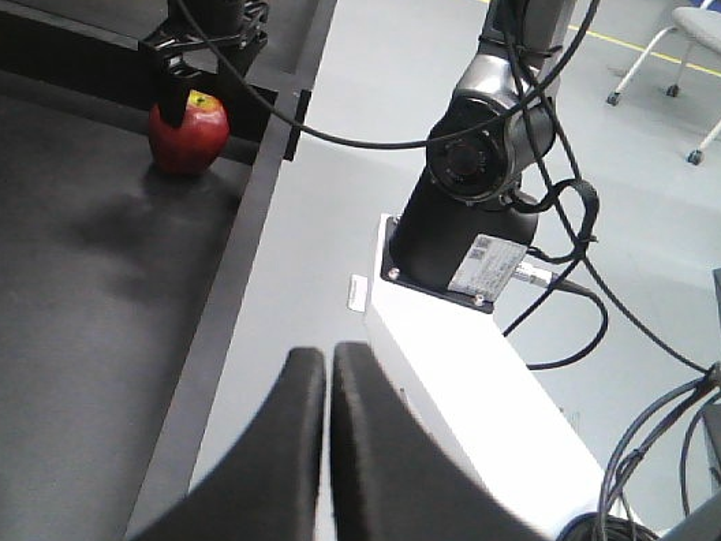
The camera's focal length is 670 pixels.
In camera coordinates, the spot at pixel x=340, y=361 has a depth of 11.0 cm.
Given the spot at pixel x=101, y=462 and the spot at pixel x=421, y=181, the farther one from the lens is the spot at pixel x=421, y=181.
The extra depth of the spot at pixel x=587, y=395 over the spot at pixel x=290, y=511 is 162.1 cm.
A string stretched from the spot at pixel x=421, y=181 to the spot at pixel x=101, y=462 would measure 29.4 cm.
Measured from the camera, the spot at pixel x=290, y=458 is 8.2 cm away.
